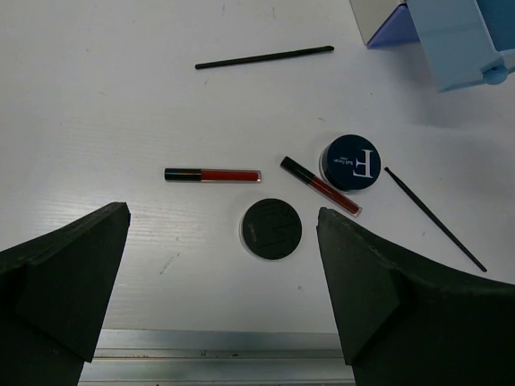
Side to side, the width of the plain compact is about 0.062 m.
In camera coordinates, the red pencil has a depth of 0.381 m.
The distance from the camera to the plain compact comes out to 0.356 m.
